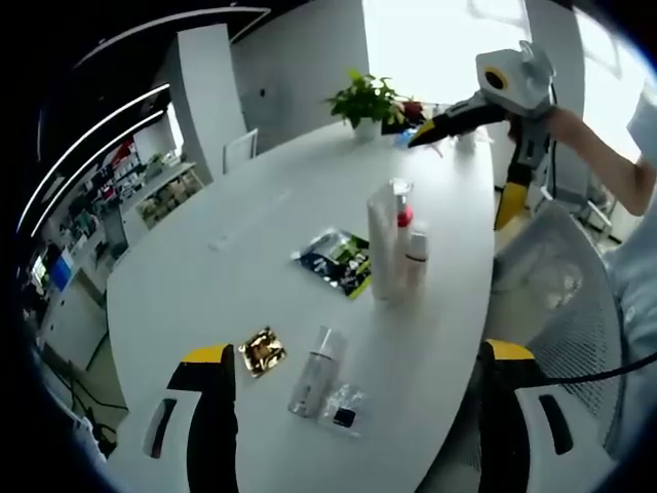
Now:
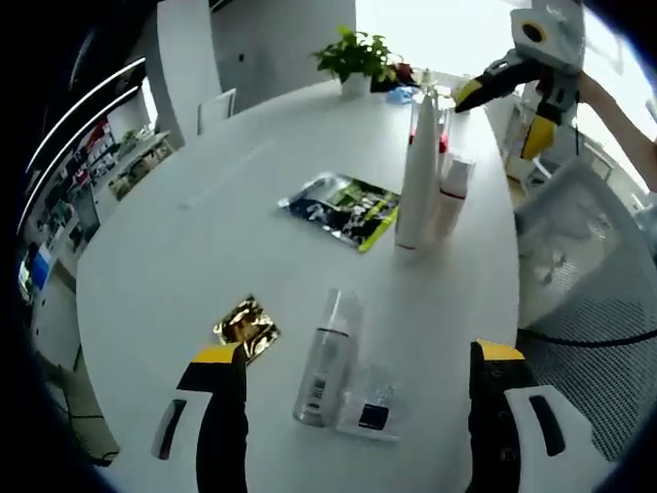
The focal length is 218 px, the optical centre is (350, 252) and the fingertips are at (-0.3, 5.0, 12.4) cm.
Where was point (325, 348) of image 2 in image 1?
[315, 366]
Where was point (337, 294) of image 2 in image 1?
[327, 330]
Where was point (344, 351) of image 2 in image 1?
[326, 369]
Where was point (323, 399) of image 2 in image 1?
[308, 399]
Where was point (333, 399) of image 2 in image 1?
[316, 400]
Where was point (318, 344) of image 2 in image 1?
[310, 363]
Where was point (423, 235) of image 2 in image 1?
[394, 290]
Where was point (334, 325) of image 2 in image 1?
[323, 351]
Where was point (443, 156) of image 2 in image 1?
[406, 229]
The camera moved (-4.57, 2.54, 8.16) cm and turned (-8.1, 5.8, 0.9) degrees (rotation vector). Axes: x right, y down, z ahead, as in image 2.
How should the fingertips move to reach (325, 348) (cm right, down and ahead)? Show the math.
Same point in image 1: (315, 366)
Lens distortion: too large to triangulate
Depth by eye ≈ 16.1 cm
Right of the camera ≈ -1.9 cm
Down from the camera ≈ 7.6 cm
From the fingertips = (right, down, depth) - fingertips = (-1.9, 7.6, 16.1) - (-0.3, 5.0, 12.4) = (-1.6, 2.6, 3.7) cm
Would the fingertips close on that exact spot? no
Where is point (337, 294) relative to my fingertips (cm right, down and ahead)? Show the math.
Same point in image 1: (327, 330)
Lens distortion: small
Corrected for the turn = (327, 330) rotated by (8.1, -5.8, -0.9) degrees = (307, 298)
Parallax in x = 307 - 337 = -30 px
Pixels from centre = 307 - 350 = -43 px
Depth = (focal length · move right - pixels from centre · move ahead) / parallax = (218 · (-4.57) - (-43) · 8.16) / (-30) = (-996.26 - (-350.88)) / (-30) = -645.38 / (-30) = 21.5 cm
Right of the camera = (x - centre x) · depth / focal length = (337 - 350) · 21.5 / 218 = -1.3 cm
Down from the camera = (y - centre y) · depth / focal length = (294 - 252) · 21.5 / 218 = 4.1 cm
From the fingertips = (right, down, depth) - fingertips = (-1.3, 4.1, 21.5) - (-0.3, 5.0, 12.4) = (-1.0, -0.9, 9.1) cm
Would the fingertips close on that exact spot? no
